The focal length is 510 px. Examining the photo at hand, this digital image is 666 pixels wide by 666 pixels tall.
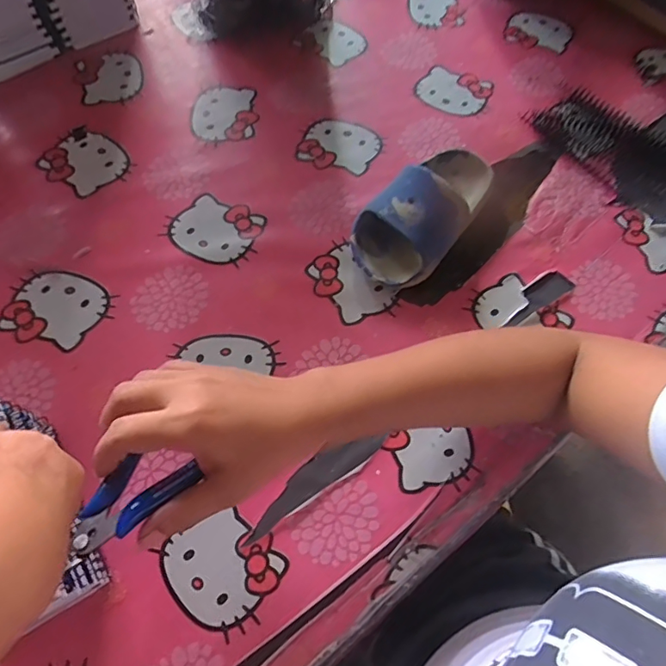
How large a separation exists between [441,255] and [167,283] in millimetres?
248

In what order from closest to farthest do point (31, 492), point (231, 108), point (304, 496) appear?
point (31, 492)
point (304, 496)
point (231, 108)

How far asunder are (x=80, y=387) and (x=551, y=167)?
50.9cm

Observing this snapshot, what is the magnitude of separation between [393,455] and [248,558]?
5.18 inches

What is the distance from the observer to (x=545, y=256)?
1.587 ft

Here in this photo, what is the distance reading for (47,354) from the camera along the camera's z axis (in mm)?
423

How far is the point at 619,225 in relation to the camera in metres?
0.50

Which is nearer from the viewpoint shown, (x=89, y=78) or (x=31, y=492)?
(x=31, y=492)

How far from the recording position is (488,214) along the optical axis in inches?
19.56

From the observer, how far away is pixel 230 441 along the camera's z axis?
27.6cm

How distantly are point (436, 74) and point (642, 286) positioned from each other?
0.33m

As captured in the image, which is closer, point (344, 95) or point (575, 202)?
point (575, 202)

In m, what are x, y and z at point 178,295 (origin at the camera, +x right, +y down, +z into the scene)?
(-0.138, -0.033, 0.453)

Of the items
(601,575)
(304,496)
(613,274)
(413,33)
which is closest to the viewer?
(601,575)

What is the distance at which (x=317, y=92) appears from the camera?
578 mm

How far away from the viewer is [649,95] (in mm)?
580

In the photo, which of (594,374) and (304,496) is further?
(304,496)

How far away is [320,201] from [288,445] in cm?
29.1

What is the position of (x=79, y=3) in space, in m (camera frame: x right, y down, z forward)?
(-0.276, -0.359, 0.553)

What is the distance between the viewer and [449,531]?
1.228 ft

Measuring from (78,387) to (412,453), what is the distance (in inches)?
10.81

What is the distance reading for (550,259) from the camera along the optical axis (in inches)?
18.94

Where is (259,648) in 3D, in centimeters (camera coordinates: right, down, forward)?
(-4.9, 21.0, 33.7)
